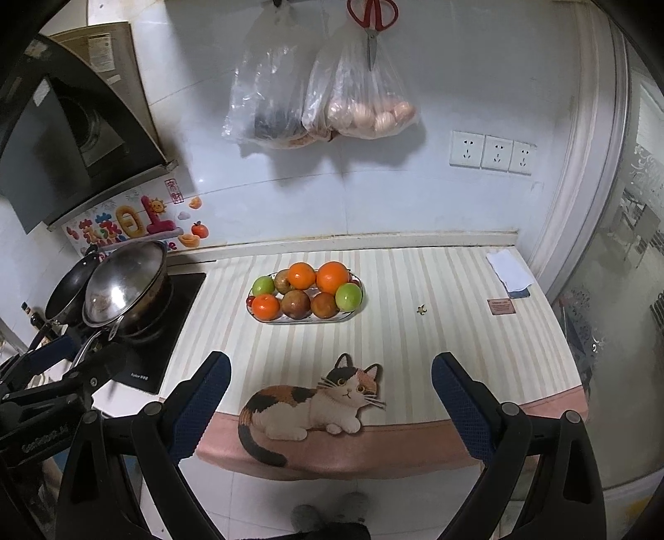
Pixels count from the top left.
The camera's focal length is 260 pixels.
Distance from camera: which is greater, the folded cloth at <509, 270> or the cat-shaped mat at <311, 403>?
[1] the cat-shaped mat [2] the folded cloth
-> 2
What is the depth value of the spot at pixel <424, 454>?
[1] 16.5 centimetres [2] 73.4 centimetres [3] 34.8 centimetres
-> 3
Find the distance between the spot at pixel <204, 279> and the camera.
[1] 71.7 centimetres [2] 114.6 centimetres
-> 1
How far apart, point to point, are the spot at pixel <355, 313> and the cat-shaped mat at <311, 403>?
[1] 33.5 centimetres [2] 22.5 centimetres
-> 2
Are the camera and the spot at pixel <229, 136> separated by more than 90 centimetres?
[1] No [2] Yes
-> 1
